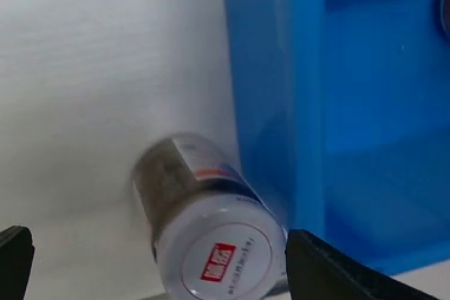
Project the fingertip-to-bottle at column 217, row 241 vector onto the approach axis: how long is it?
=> ~32 mm
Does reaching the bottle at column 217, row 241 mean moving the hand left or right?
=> Right
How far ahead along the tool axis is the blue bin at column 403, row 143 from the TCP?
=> ~144 mm
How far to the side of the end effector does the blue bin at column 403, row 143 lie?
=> Right 163 mm
